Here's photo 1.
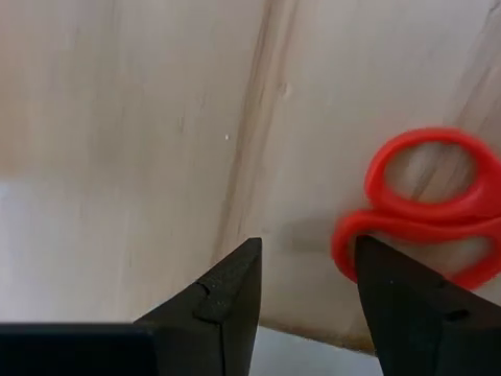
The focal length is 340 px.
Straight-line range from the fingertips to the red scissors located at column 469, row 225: 0.049m.
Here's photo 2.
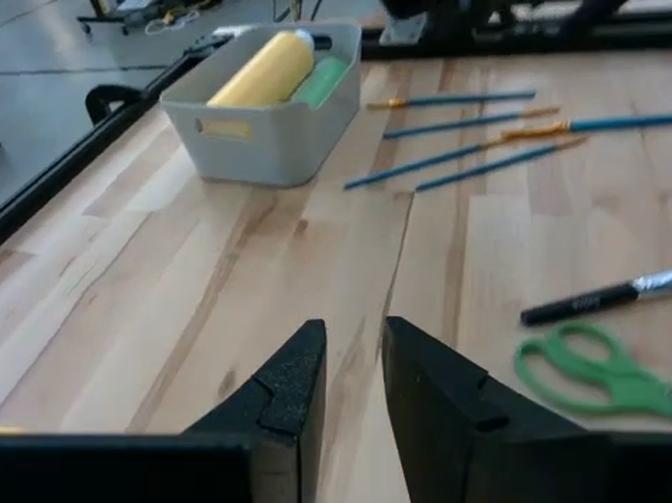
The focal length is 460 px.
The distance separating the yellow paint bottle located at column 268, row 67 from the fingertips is 0.370m.
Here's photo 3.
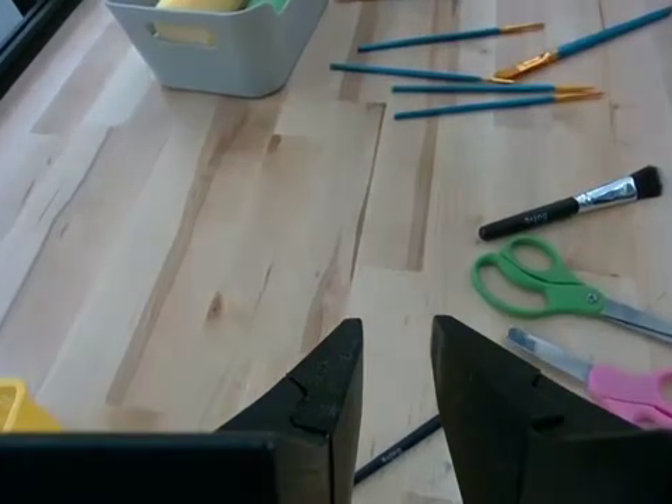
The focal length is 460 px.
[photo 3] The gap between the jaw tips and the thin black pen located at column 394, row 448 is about 0.153m.
